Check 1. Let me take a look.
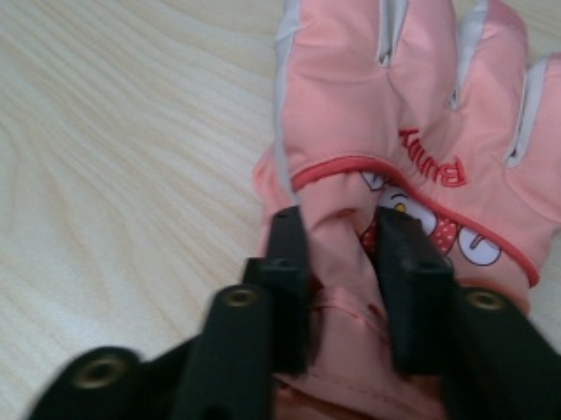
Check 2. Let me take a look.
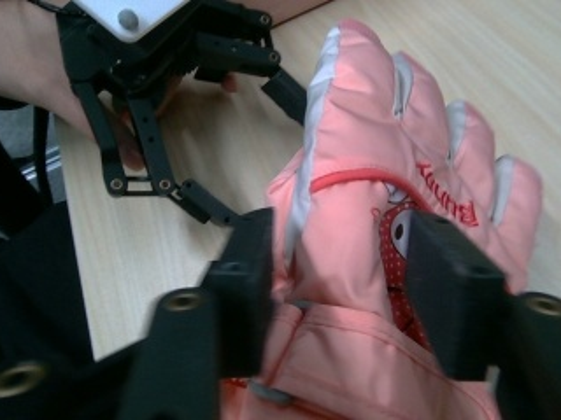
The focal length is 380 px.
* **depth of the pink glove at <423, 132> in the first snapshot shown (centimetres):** 10.4
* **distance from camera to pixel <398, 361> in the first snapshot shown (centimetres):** 7.5
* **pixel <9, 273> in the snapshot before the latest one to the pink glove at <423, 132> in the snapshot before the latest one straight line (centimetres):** 15.3
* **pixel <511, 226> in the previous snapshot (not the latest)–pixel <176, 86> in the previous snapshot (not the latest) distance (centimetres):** 14.1
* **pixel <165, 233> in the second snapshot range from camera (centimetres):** 23.8
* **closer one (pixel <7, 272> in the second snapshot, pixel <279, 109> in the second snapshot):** pixel <279, 109> in the second snapshot
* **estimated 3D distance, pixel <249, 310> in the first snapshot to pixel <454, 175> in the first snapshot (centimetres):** 7.2
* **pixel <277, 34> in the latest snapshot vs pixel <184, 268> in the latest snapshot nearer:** pixel <184, 268> in the latest snapshot
